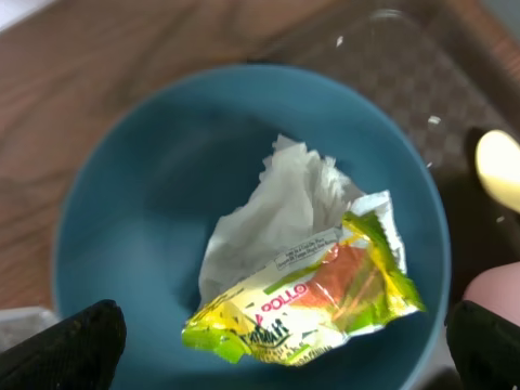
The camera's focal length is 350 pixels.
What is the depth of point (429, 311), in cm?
17.8
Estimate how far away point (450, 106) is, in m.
0.24
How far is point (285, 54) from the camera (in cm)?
25.0
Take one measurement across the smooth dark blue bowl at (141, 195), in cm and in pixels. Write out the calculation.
True size: about 20.1 cm
Edge pixels: (60, 227), (446, 227)
Size in the image = 446 - 60 = 386 px
